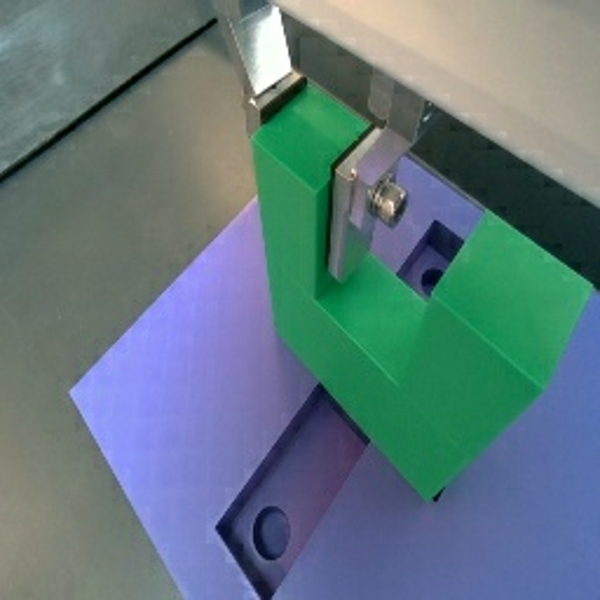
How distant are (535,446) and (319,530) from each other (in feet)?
0.351

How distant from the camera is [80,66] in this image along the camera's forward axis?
36.7 cm

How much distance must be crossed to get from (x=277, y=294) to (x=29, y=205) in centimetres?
28.4

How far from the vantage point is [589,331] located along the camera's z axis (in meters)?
0.194

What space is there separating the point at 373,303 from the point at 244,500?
0.327 feet

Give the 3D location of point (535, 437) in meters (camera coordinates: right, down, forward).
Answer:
(0.117, 0.050, 0.174)

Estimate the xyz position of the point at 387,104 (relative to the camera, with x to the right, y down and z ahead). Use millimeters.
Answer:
(28, -43, 107)

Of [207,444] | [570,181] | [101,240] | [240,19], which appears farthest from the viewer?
[101,240]

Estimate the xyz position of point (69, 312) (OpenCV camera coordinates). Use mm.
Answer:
(-173, 8, 281)

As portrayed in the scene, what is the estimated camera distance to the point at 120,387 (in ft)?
0.644

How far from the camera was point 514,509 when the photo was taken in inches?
6.40

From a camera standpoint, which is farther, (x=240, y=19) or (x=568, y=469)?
(x=568, y=469)

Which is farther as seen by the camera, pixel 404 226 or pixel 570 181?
pixel 404 226

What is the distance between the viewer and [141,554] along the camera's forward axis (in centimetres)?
21.2

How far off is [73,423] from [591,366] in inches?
12.23

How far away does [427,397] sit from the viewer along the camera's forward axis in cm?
12.3

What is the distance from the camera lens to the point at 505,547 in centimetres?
15.7

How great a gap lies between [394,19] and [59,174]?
36.7 centimetres

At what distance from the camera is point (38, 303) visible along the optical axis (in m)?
0.286

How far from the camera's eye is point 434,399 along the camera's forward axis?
0.397 feet

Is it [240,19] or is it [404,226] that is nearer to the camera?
[240,19]

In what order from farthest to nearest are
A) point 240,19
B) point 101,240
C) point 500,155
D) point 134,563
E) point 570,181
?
point 101,240 → point 500,155 → point 134,563 → point 240,19 → point 570,181

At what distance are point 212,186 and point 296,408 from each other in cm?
19.6
